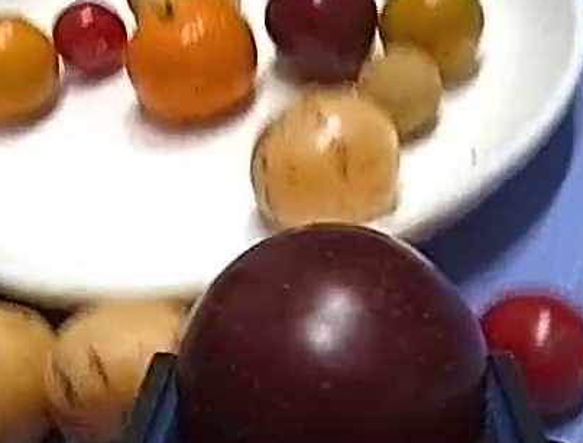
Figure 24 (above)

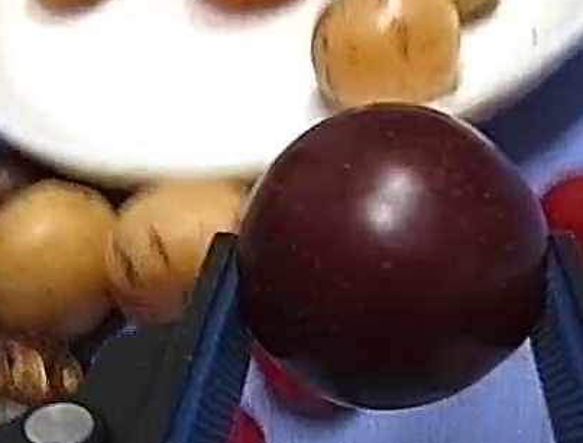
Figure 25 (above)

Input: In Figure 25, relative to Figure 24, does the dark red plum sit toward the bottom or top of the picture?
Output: top
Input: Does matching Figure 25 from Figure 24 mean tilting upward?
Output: no
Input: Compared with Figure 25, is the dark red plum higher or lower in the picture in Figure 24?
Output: lower
